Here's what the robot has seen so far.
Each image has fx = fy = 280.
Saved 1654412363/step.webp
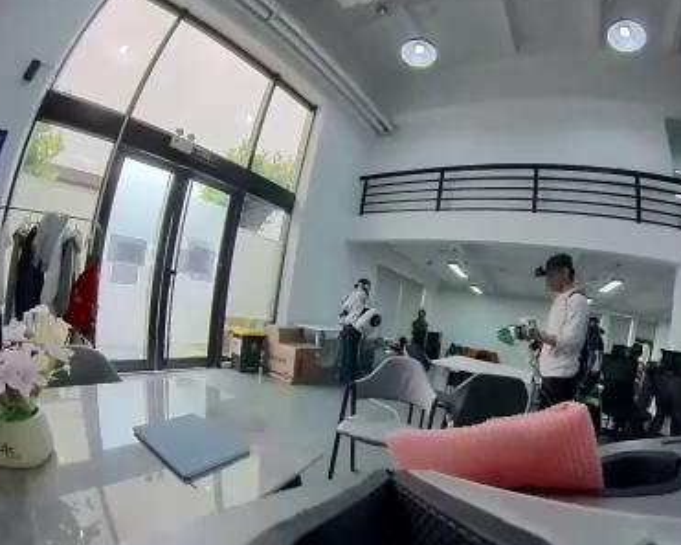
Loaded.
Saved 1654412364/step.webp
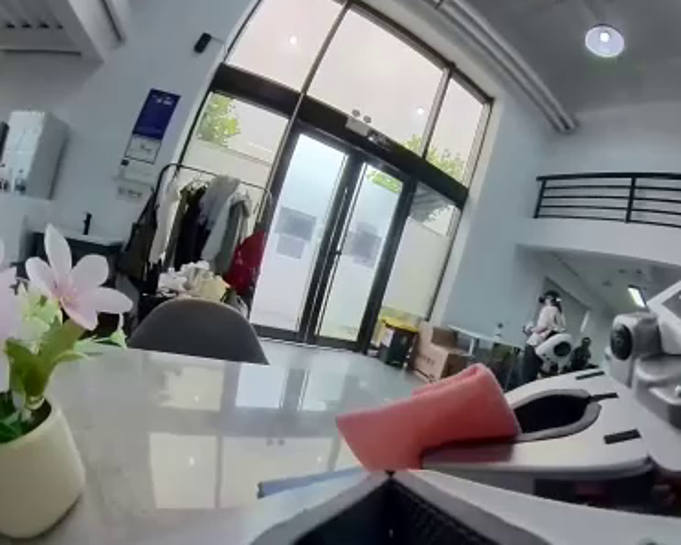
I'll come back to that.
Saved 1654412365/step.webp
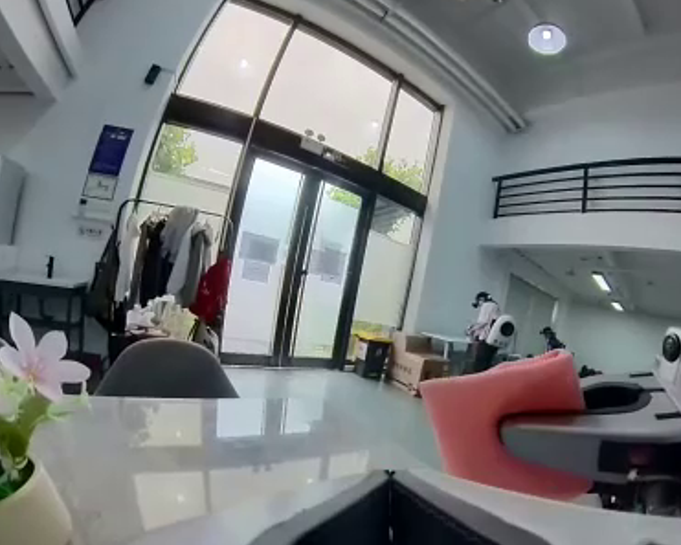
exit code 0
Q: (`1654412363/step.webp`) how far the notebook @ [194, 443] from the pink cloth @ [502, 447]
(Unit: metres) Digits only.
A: 0.58
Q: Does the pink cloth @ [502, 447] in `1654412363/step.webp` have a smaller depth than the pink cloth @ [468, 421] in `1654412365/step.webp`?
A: Yes.
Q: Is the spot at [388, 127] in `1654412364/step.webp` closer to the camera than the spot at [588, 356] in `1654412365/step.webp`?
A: Yes.
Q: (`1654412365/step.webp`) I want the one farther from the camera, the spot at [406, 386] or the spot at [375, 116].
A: spot at [375, 116]
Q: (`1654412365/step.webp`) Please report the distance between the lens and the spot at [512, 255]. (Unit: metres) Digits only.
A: 4.55
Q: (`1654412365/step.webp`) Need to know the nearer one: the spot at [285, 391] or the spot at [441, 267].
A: spot at [285, 391]
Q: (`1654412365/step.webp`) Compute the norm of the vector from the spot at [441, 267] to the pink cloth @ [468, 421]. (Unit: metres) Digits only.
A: 3.95
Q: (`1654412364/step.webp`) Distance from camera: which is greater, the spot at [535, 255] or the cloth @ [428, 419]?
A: spot at [535, 255]
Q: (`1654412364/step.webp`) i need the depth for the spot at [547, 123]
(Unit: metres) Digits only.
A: 4.01
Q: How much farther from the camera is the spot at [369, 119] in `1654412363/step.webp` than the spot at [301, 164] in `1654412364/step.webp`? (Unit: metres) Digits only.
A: 2.03
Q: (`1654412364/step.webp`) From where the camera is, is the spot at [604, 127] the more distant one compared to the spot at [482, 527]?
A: Yes.
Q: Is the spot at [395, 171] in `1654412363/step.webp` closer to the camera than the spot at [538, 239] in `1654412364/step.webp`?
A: No.
